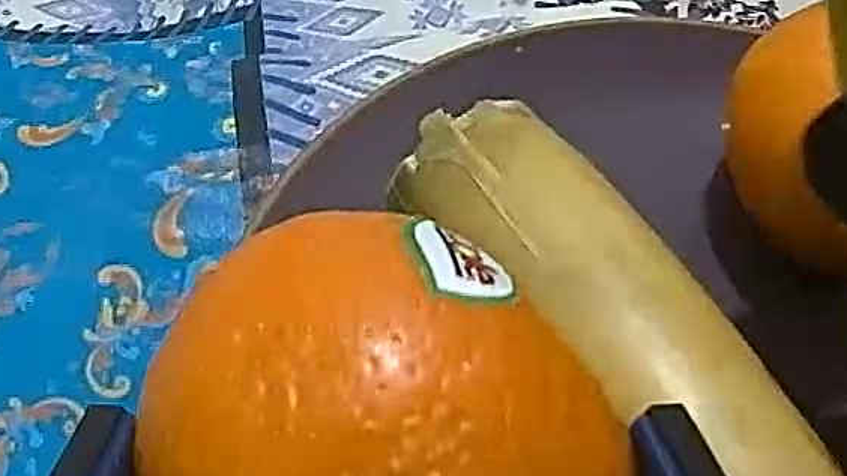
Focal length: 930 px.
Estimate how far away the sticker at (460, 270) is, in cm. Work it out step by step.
True span ≈ 1.3 cm
Edges: (413, 245), (511, 298)
Span in the image = √((511 − 413)² + (298 − 245)²) = 111 px
Distance from the camera = focal length × true span ÷ span in the image = 930 × 1.3 ÷ 111 = 10.9 cm
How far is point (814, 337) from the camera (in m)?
0.174
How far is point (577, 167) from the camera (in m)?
0.162
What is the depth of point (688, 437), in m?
0.104
